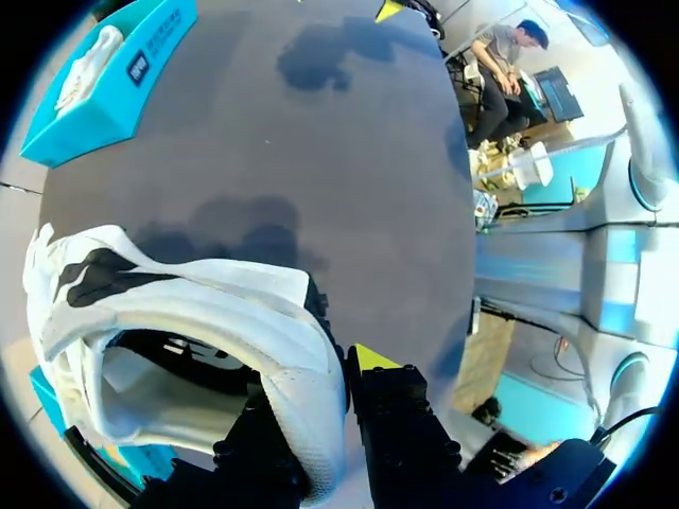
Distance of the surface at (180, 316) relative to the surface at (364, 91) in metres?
about 0.419m
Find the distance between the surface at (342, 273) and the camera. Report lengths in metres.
about 0.319m
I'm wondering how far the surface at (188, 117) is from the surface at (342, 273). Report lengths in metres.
about 0.346m
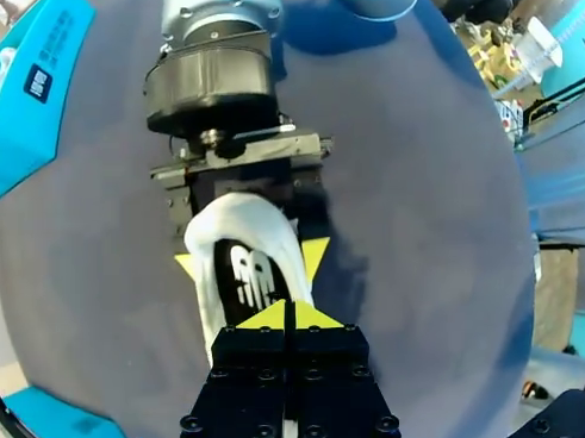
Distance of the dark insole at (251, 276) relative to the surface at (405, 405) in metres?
about 0.245m
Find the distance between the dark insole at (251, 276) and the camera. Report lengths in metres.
about 0.188m
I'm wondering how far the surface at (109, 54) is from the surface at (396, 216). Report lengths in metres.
about 0.473m
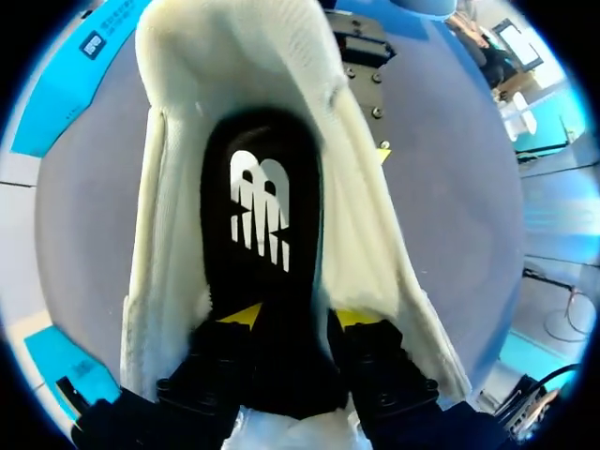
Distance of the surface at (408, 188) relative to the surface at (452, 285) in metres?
about 0.101m
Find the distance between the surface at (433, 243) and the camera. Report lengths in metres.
about 0.136m
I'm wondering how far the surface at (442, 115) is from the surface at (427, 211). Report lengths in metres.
about 0.108m
